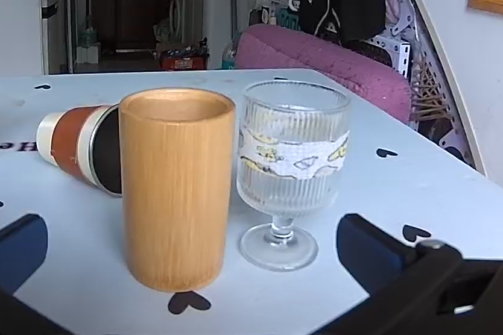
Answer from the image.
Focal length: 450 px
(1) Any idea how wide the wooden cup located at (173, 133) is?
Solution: 6.4 cm.
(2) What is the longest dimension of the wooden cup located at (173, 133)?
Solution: 13.2 cm.
